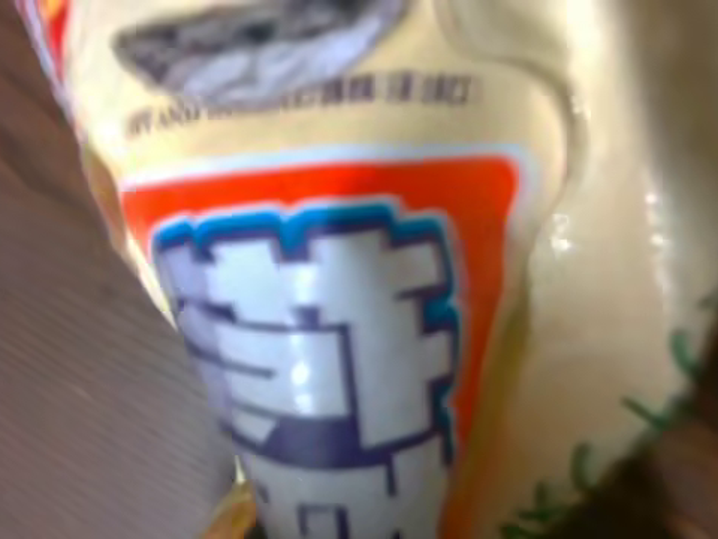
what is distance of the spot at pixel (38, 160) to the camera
13.8 centimeters
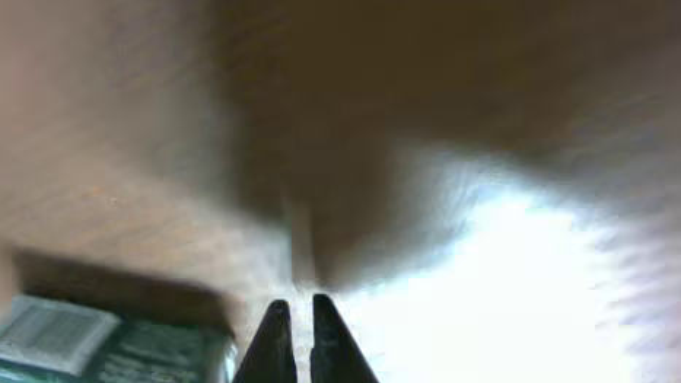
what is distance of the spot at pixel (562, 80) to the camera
7.9 centimeters
